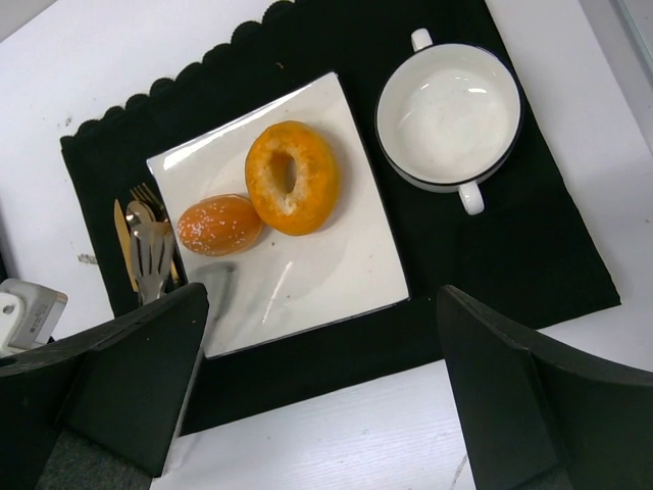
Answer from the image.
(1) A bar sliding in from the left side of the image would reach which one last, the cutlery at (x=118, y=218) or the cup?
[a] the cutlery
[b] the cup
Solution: b
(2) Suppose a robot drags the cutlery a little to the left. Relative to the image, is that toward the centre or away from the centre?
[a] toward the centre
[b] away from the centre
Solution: b
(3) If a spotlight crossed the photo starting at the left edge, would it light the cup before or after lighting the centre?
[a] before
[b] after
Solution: b
